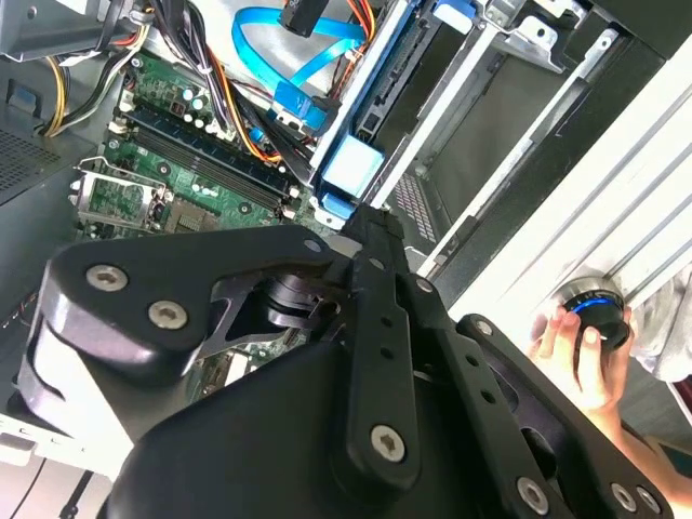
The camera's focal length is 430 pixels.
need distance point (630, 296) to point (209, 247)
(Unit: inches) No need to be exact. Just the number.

19

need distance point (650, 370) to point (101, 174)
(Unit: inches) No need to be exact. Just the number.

37

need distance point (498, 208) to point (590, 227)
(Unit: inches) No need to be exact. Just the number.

10

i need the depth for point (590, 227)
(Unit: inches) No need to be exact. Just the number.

16

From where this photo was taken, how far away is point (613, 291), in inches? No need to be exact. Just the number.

17

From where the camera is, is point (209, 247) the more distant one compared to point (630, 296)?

no

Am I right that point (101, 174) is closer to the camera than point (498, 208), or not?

no

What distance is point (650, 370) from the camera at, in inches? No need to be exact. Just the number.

31

